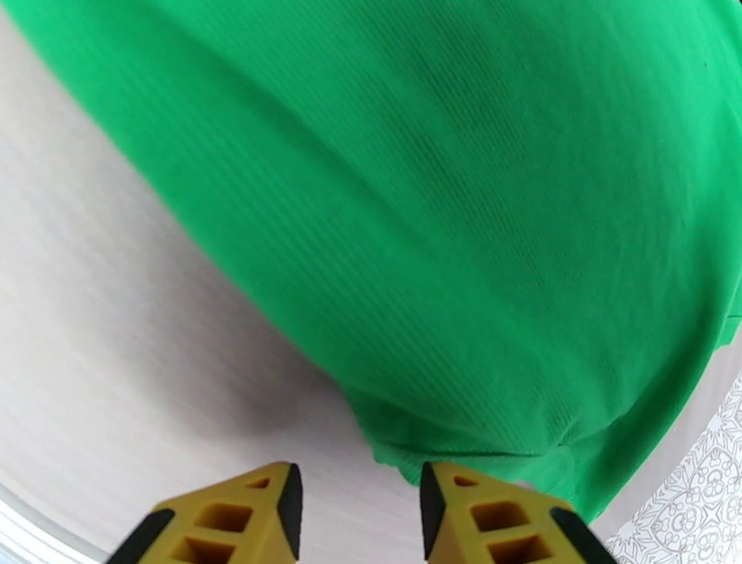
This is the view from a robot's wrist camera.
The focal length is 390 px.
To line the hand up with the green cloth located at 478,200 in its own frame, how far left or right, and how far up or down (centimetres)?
2.2cm to the right and 6.4cm up

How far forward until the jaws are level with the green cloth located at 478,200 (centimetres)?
approx. 2.3cm

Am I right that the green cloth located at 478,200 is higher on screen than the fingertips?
yes

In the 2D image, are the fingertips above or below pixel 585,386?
below

